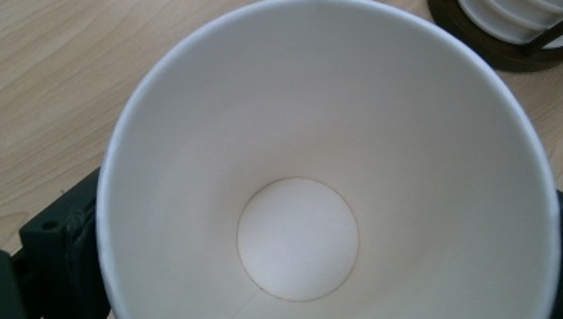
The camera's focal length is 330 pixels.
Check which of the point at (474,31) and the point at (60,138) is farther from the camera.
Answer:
the point at (474,31)
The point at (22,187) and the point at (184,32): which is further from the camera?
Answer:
the point at (184,32)
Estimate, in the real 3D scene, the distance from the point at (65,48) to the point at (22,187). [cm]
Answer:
8.3cm
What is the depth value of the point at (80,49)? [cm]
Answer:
18.8cm
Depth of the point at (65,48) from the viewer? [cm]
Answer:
18.7cm
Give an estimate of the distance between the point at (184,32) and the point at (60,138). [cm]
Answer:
9.2cm
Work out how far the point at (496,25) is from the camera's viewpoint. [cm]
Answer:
20.0cm
